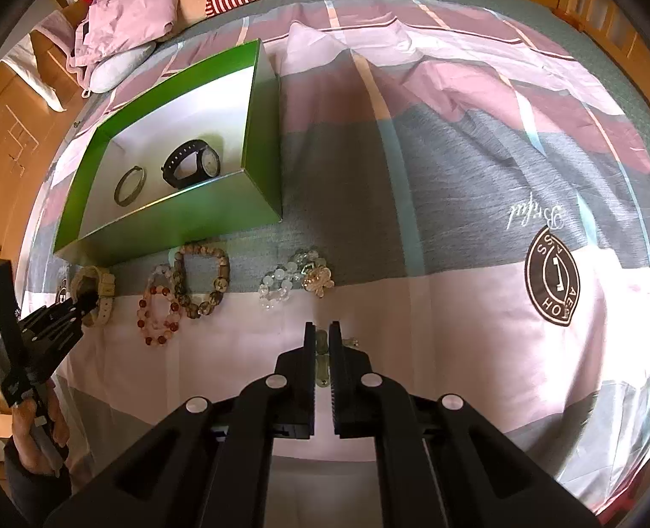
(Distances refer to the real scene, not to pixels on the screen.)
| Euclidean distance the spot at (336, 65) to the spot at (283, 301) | 11 in |
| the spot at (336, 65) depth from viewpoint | 10 in |
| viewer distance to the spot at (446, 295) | 7 in |
